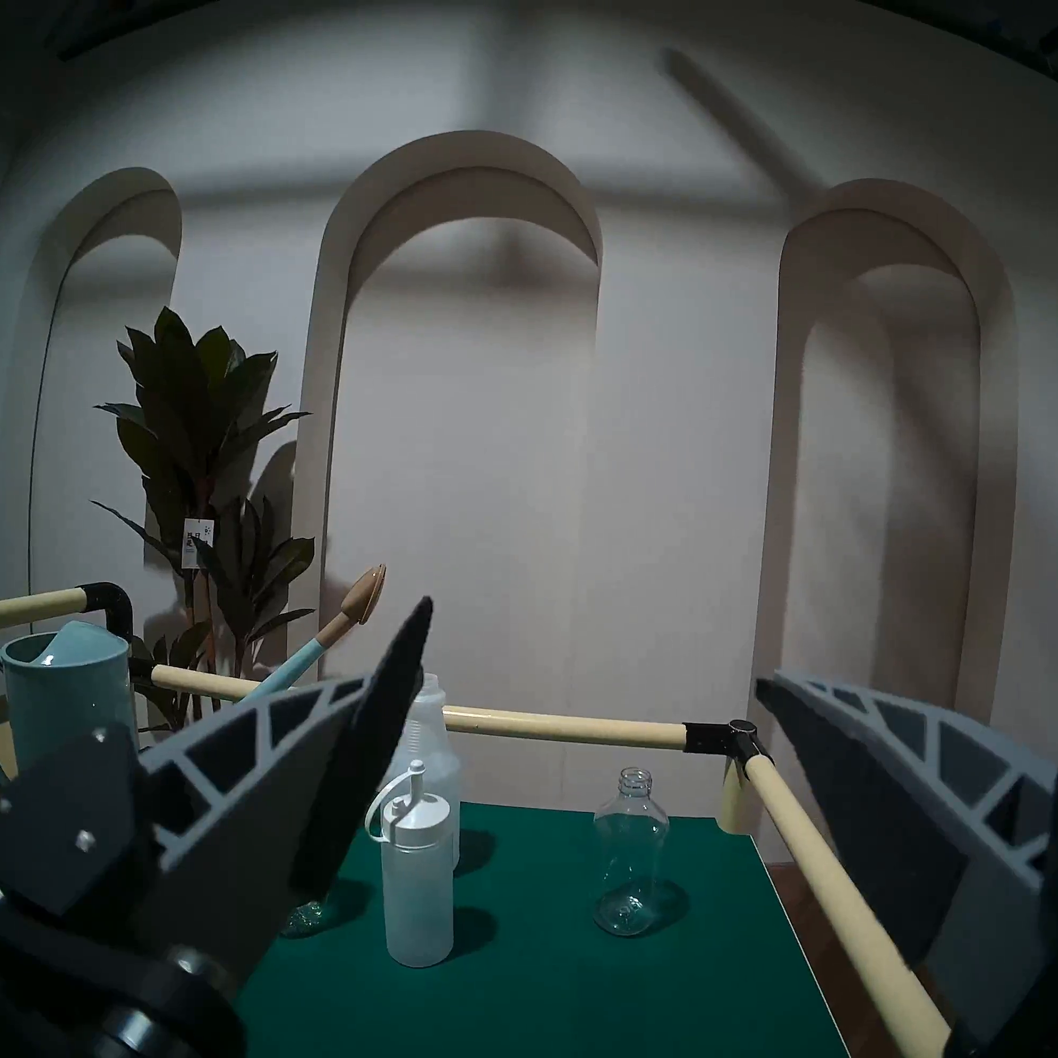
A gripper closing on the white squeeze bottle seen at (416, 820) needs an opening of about 5.0 centimeters.
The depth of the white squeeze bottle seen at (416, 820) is 34.1 centimeters.
